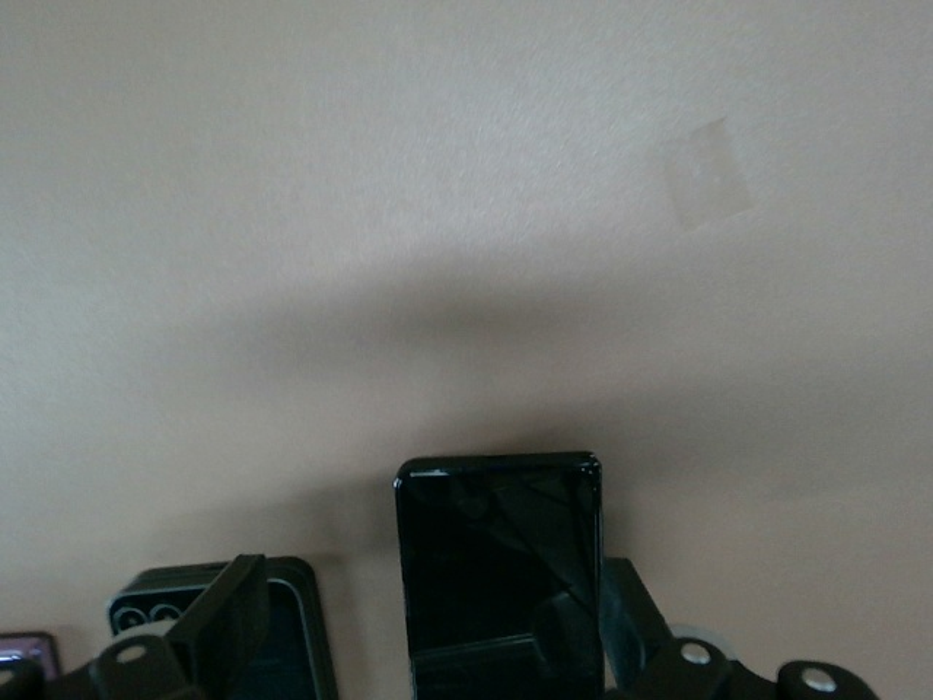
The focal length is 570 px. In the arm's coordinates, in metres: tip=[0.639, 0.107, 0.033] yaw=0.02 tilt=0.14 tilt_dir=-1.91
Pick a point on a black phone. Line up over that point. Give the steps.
Black phone: pixel (499, 575)
Going straight down, the gripper lands at: (441, 536)
Error right in the picture ≈ 0.019 m
Error up in the picture ≈ -0.013 m
Picture right, in the arm's axes = (cos(yaw), sin(yaw)) = (cos(0.02), sin(0.02)) = (1.000, 0.020)
Picture up, in the arm's axes = (-sin(yaw), cos(yaw)) = (-0.020, 1.000)
Move = error right · picture right + error up · picture up = 0.019 · (1.000, 0.020) + (-0.013) · (-0.020, 1.000) = (0.019, -0.013) m
Goal = tip + move = (0.639, 0.107) + (0.019, -0.013) = (0.658, 0.094) m
Length of the move = √(0.019² + (-0.013)²) = 0.023 m
Already lined up (within 0.02 m)? 0.023 ≥ 0.02, so no
